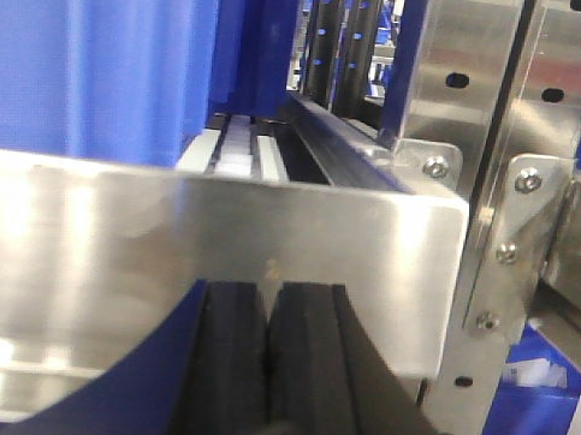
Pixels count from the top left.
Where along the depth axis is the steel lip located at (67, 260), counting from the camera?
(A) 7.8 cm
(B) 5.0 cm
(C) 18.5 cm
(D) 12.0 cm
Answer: (C)
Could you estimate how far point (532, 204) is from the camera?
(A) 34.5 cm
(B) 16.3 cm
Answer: (A)
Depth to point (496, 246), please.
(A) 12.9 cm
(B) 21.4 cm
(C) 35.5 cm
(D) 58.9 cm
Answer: (C)
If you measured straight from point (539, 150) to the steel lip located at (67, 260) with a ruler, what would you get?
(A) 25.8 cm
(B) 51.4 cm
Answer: (A)
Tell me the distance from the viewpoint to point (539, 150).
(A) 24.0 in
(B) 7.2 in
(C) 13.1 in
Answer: (C)
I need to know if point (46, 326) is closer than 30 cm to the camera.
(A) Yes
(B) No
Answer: (A)
